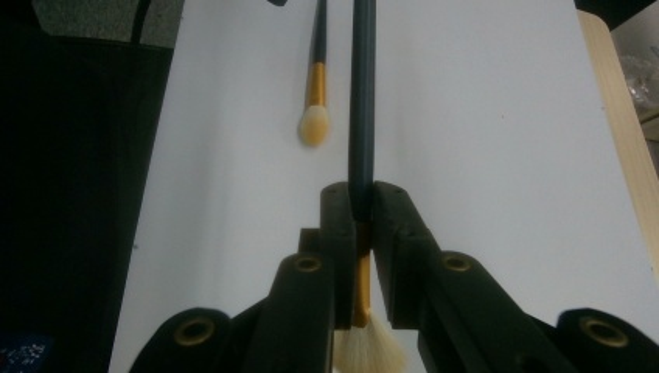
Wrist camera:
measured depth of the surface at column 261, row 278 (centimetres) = 24.9
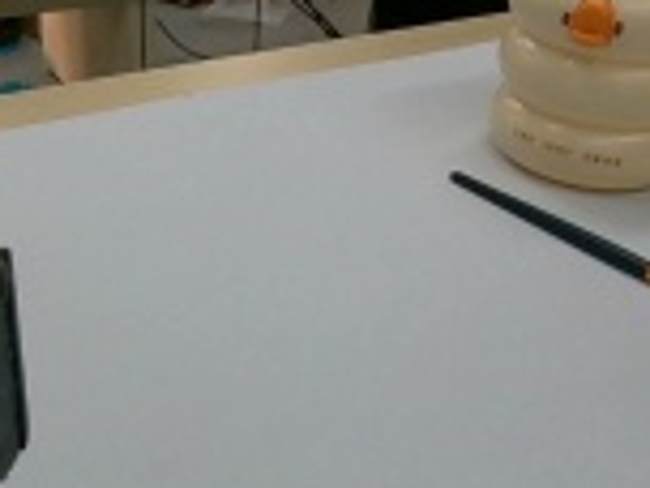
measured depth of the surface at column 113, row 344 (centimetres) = 33.1
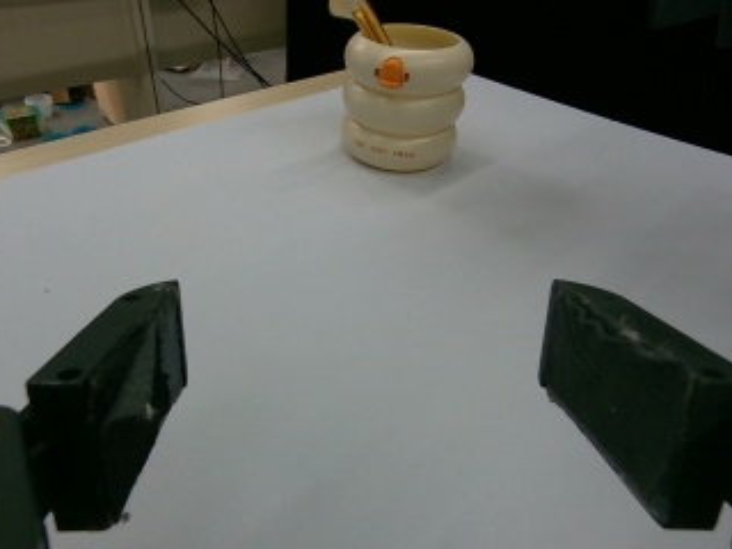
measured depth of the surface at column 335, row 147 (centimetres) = 46.4
